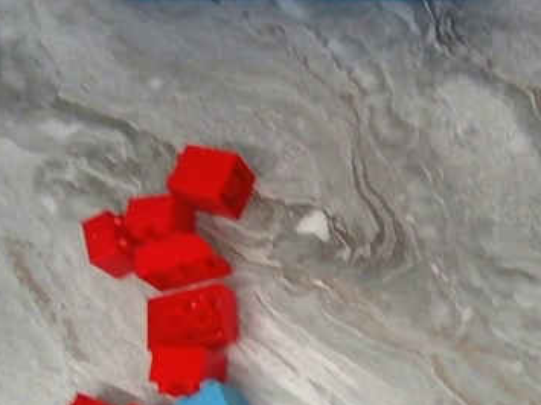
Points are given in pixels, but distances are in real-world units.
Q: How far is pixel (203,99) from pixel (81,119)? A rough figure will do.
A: That's roughly 10 centimetres.
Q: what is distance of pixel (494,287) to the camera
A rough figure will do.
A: About 30 centimetres.
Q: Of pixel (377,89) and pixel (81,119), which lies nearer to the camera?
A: That would be pixel (377,89).
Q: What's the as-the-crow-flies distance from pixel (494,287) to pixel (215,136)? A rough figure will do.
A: Roughly 21 centimetres.
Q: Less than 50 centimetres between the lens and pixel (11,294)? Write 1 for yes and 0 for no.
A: 1
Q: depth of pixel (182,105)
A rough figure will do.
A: 44 centimetres, roughly.
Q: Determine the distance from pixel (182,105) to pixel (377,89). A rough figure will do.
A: Best guess: 14 centimetres.
